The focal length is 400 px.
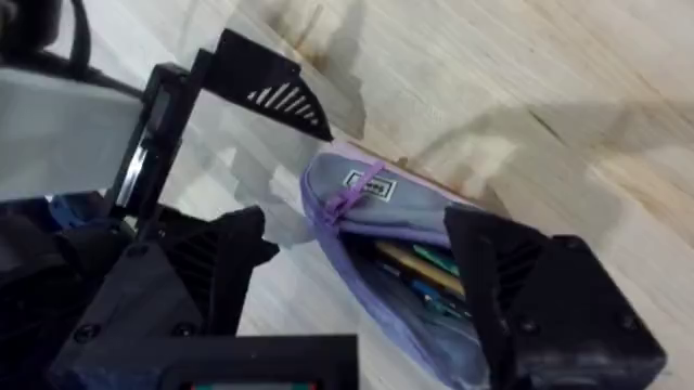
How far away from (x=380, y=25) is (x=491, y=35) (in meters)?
0.093

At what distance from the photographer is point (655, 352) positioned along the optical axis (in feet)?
0.327

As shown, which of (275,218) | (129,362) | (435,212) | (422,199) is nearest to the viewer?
(129,362)

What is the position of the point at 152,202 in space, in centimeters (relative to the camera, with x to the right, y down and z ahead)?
(-13.2, 0.8, 26.2)

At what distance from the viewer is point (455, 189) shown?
1.121 ft

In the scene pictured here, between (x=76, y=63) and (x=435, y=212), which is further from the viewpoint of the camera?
(x=435, y=212)

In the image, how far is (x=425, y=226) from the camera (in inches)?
10.15

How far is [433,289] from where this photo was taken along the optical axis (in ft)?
1.046

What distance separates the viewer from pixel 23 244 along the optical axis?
14.20 inches

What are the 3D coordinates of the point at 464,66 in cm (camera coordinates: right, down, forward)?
(9.3, -10.1, 32.6)

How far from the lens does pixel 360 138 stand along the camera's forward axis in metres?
0.364

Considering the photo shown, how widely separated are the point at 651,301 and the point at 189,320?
0.339 metres

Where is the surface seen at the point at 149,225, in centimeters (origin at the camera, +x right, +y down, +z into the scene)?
(-13.9, 2.5, 27.2)

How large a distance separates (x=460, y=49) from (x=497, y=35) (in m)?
0.029

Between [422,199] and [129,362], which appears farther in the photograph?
[422,199]

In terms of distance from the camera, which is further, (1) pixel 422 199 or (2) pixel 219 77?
(1) pixel 422 199

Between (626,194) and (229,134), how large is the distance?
1.170 feet

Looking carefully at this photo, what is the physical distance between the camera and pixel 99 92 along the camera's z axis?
20.3 centimetres

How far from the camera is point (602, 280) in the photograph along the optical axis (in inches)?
4.82

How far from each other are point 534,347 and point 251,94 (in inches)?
8.63

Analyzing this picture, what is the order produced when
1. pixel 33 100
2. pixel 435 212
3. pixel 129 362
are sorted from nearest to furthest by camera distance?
pixel 129 362 < pixel 33 100 < pixel 435 212

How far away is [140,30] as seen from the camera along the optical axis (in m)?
0.428

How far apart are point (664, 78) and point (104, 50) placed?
0.534 metres
